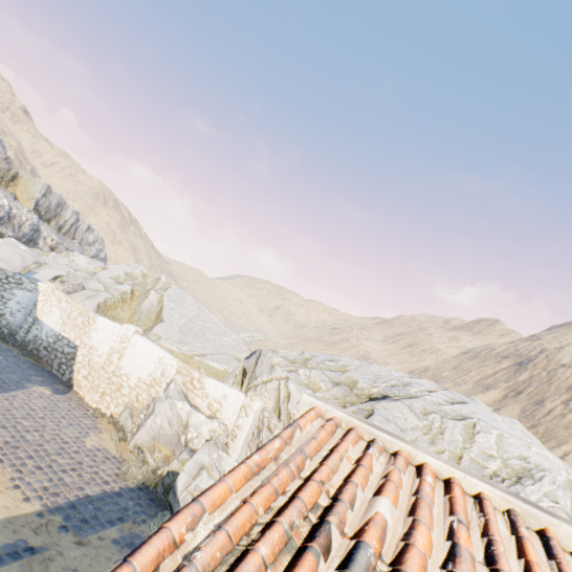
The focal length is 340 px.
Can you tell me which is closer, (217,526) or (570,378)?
(217,526)

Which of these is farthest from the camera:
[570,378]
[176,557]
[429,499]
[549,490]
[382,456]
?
[570,378]

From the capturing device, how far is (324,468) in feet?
7.53

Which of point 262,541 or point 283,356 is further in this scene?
point 283,356

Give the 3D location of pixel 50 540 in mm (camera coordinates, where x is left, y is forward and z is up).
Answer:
(4353, 6200, -4677)

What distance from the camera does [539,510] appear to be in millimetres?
2421

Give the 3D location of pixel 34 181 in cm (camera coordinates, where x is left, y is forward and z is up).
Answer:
(2699, 3390, 1115)

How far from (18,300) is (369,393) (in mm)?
17079

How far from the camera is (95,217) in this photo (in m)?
75.8

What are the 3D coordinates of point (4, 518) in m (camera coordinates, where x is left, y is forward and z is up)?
(5.24, 6.17, -4.30)

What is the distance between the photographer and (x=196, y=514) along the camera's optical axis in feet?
5.59

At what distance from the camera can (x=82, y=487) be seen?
7.98 metres

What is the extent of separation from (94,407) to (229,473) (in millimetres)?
13199

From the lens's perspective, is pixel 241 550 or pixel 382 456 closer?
pixel 241 550

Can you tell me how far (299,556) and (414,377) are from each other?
54.9 ft

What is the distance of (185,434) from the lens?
34.2 feet

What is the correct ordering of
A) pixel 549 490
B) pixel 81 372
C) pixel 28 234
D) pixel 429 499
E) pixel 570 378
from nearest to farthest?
1. pixel 429 499
2. pixel 549 490
3. pixel 81 372
4. pixel 28 234
5. pixel 570 378

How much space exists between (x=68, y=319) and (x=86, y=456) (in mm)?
7917

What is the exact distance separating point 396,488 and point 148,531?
304 inches

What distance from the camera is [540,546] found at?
2249 millimetres

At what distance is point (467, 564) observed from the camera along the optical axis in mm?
1867

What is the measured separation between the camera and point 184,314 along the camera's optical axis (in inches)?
788

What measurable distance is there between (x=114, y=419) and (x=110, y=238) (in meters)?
72.0
